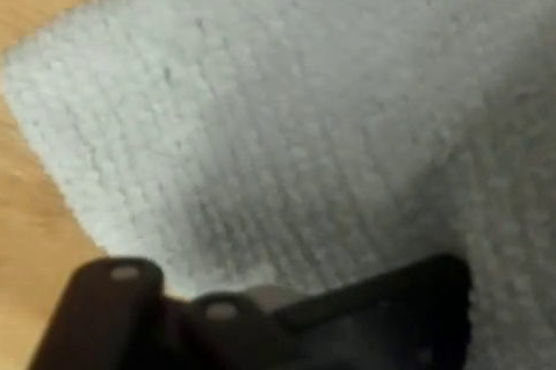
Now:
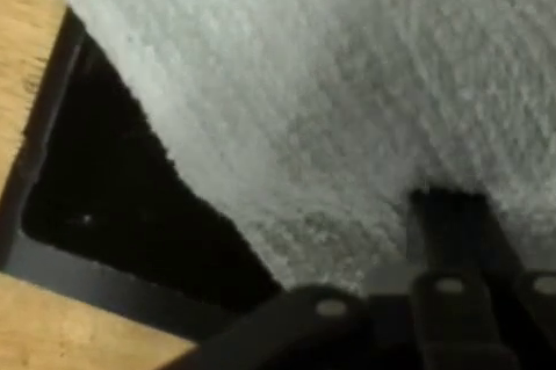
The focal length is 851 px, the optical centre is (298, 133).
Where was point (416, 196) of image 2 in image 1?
moved
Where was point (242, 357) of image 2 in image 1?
on the gripper
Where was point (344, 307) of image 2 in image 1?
on the gripper
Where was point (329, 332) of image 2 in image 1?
on the gripper
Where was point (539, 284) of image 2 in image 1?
on the gripper
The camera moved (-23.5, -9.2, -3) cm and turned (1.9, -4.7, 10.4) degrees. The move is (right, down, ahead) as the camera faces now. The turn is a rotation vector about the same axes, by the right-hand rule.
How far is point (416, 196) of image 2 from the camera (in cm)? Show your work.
Match in image 1: it moved, so can't triangulate
Estimated depth ≈ 16.4 cm
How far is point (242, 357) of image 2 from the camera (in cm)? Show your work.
Match in image 1: it moves with the camera, so can't triangulate
Estimated depth ≈ 10.8 cm
